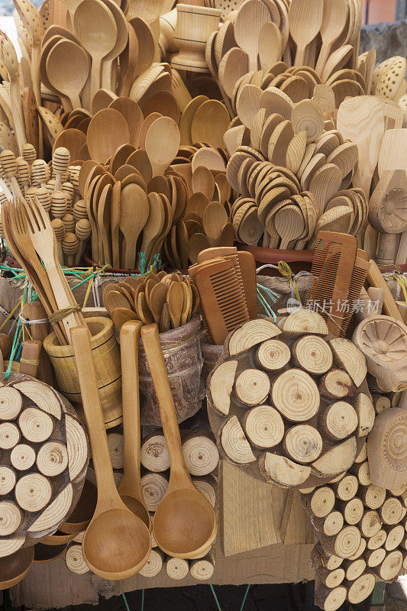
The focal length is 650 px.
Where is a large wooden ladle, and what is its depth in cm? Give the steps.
Position in the image: (112, 515)
Edge pixels: (78, 328), (121, 577)
Span in pixels = √((121 − 78)² + (577 − 328)²) = 253 px
Actual span ≈ 31.2 cm
Depth = focal length × actual span ÷ span in pixels = 650 × 31.2 ÷ 253 = 80.2 cm
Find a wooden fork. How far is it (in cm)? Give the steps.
Position in the image: (30, 262)
Edge pixels: (4, 204), (66, 343)
Span in pixels = √((66 − 4)² + (343 − 204)²) = 152 px
Actual span ≈ 18.7 cm
Depth = focal length × actual span ÷ span in pixels = 650 × 18.7 ÷ 152 = 80.0 cm
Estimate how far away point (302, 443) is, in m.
0.762
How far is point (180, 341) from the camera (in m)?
0.809
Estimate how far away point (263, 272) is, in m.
0.953
